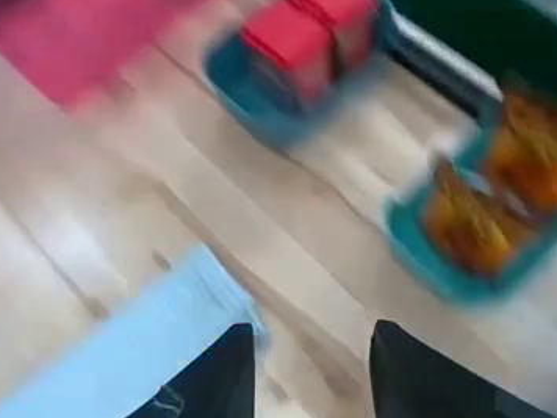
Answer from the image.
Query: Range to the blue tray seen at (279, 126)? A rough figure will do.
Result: 40 centimetres
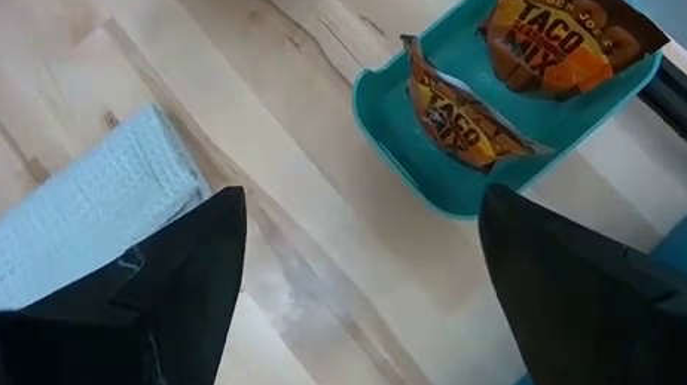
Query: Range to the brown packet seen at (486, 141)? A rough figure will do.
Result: 22 centimetres
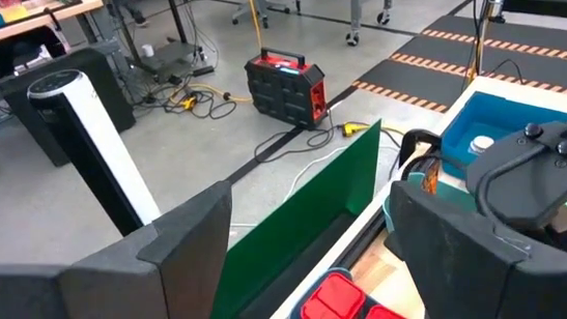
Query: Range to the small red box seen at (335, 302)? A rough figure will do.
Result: 36 centimetres
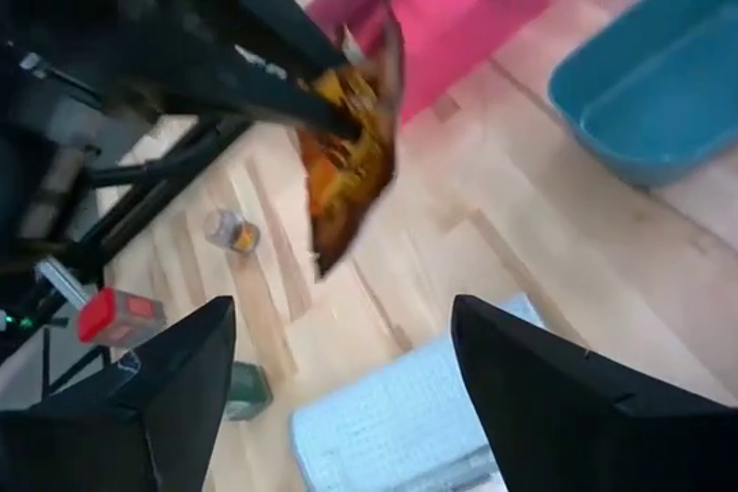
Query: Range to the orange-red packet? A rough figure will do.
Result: 14 centimetres
